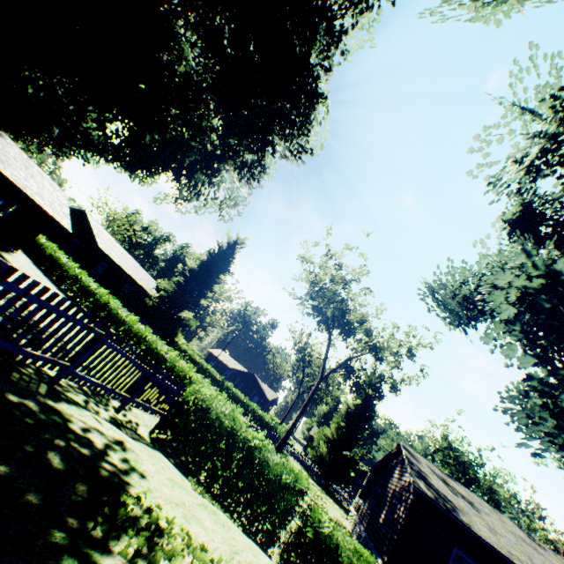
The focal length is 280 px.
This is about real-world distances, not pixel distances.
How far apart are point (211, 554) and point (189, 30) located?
24.2m

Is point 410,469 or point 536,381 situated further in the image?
point 410,469

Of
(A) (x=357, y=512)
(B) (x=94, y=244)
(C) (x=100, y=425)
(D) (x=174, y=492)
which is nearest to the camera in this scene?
(D) (x=174, y=492)

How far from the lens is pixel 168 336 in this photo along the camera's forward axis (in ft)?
131

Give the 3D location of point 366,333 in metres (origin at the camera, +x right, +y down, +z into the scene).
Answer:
(9.12, 5.58, 30.55)

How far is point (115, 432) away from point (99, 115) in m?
17.4

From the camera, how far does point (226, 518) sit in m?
5.59

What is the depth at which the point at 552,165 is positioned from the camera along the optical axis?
1015cm

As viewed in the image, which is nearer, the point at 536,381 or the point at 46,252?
the point at 536,381

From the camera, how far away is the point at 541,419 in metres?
10.7

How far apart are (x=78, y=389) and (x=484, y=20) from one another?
1689 cm

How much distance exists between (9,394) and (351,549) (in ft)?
27.3

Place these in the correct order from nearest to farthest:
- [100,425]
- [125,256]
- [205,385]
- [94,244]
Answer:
[100,425]
[205,385]
[94,244]
[125,256]

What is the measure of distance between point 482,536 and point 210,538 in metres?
14.0

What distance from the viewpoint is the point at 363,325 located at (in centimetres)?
3106

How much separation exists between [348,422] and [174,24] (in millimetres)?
41319

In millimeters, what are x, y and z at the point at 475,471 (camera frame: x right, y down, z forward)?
(31532, 30957, 45969)

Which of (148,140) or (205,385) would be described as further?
(148,140)

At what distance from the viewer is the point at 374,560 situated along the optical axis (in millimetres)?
7340

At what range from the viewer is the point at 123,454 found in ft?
14.9

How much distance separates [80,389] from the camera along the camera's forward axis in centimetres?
757

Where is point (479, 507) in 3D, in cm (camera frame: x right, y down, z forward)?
(1073, 1221, 1530)

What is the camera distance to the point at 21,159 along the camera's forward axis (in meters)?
20.8
